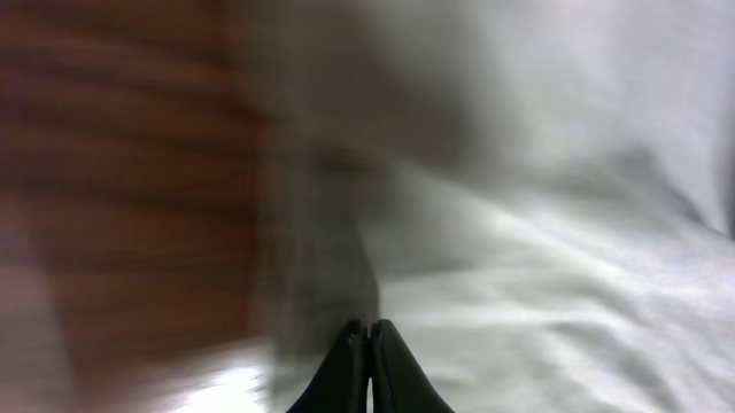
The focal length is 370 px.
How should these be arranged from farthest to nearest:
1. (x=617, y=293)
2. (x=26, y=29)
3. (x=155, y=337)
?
1. (x=617, y=293)
2. (x=155, y=337)
3. (x=26, y=29)

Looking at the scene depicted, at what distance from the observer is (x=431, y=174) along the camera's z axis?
0.102m

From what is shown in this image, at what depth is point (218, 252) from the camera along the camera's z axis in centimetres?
8.8

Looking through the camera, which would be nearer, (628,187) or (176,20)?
(176,20)

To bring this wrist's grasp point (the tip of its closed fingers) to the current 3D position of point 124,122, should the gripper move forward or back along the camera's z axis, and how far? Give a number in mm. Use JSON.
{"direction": "back", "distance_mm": 19}

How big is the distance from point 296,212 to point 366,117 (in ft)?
0.096

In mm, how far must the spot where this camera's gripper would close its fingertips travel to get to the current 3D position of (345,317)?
8

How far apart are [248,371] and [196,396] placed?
13 mm

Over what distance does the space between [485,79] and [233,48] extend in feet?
0.215

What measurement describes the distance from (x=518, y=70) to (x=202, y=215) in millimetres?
93

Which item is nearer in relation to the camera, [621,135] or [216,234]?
[216,234]

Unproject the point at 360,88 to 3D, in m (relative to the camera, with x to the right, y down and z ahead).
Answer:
(-0.003, -0.029, 0.091)

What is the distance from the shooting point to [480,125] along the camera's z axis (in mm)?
105

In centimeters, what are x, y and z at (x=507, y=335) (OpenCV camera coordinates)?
(4.4, 4.2, 12.1)

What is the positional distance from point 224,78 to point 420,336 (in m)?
0.085

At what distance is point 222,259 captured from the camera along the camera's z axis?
0.289 ft

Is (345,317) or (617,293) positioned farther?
(617,293)

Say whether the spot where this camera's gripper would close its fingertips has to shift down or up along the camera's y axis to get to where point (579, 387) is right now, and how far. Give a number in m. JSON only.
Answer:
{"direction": "down", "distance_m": 0.034}

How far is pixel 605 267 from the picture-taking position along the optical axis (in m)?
0.132

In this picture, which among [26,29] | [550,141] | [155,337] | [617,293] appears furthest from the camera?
[617,293]

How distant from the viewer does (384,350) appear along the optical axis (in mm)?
74

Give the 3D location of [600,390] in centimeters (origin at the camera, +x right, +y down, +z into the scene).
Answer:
(9.0, 7.2, 14.5)

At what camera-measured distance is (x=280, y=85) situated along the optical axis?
85mm

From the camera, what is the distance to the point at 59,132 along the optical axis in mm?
72

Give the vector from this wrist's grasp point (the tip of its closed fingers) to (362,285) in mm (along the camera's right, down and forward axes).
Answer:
(-1, -13, 4)

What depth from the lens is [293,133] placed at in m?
0.089

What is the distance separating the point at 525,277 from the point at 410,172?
55 millimetres
